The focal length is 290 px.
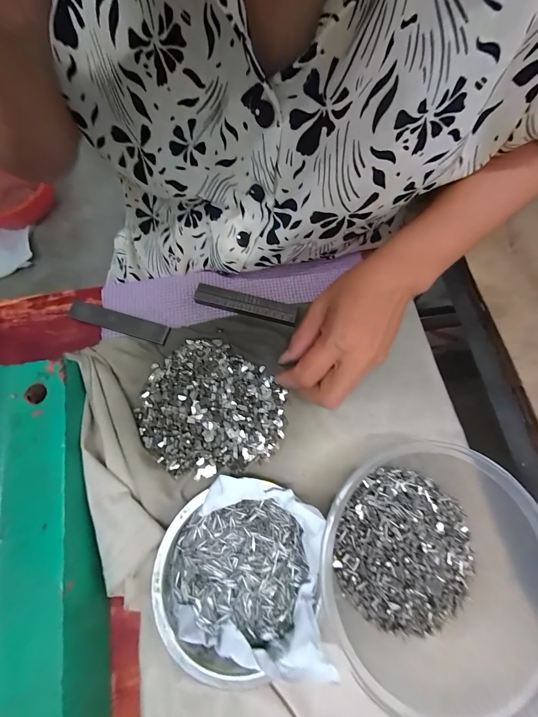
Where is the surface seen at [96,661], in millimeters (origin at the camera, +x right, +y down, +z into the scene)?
(-117, 206, 194)

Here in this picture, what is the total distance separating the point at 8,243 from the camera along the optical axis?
1182 millimetres

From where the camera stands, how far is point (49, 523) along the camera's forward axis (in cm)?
18.3

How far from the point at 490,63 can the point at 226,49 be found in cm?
13.2

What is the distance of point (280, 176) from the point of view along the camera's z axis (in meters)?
0.186

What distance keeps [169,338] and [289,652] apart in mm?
250

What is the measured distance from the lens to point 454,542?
0.207 meters

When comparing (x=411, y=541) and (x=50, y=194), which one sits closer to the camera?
(x=411, y=541)

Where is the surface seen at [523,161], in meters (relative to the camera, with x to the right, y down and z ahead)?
(0.184, -0.143, 0.206)

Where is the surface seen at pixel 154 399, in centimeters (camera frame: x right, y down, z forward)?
(-9.8, 3.5, 24.4)

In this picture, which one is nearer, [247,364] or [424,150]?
[424,150]

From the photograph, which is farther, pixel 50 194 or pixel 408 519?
pixel 50 194

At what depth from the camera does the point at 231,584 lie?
21.2cm

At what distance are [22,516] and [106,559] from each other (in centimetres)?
6.2

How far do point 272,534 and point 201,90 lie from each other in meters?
0.308

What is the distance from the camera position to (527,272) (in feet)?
0.887

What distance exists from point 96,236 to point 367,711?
1.359 metres

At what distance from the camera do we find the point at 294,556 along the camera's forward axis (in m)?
0.221

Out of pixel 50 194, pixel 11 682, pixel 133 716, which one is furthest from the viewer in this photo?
pixel 50 194

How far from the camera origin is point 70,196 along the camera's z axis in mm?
1088

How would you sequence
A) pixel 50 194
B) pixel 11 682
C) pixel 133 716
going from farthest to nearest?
1. pixel 50 194
2. pixel 133 716
3. pixel 11 682

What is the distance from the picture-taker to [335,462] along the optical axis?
9.59 inches
